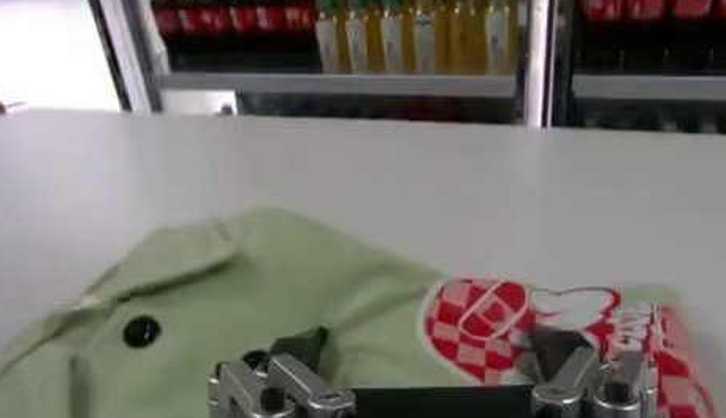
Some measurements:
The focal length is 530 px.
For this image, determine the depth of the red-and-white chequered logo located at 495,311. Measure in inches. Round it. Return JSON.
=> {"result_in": 10}
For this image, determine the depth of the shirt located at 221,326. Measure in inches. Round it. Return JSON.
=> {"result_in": 11}
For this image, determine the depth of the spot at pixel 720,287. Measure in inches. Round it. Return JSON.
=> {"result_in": 10}
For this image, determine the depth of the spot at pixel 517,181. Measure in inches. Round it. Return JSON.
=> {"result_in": 16}
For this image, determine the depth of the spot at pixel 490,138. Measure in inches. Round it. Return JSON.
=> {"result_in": 19}
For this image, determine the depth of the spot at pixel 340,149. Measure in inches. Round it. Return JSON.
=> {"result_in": 20}
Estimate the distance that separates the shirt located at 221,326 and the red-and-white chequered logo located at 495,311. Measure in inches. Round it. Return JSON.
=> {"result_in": 5}
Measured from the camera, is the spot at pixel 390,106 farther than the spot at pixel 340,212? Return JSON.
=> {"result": true}
